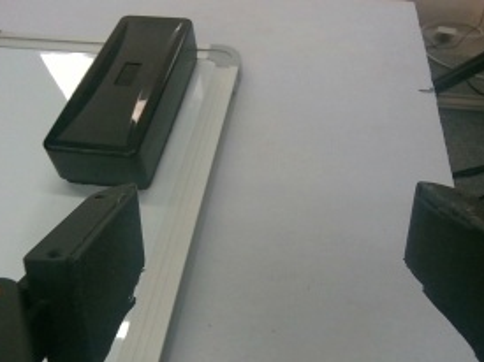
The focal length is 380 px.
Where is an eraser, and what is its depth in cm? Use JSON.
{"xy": [122, 97], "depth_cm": 20.7}
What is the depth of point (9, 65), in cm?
27.9
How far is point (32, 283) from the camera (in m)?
0.068
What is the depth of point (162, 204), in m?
0.207
